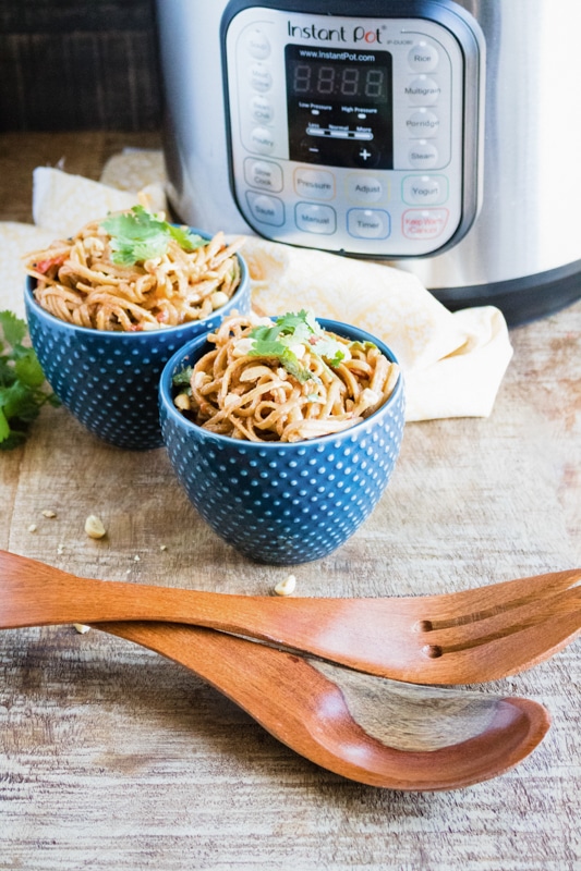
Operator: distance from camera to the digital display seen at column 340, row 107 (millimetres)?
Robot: about 891 millimetres
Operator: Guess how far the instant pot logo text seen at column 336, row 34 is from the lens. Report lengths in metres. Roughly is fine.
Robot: about 0.86 metres
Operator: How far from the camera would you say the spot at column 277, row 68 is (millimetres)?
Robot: about 893 millimetres
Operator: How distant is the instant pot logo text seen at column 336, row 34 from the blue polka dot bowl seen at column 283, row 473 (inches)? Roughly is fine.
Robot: about 11 inches
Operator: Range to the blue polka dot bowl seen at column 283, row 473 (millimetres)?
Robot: about 751 millimetres
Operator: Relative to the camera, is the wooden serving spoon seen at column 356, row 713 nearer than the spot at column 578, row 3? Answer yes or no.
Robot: yes
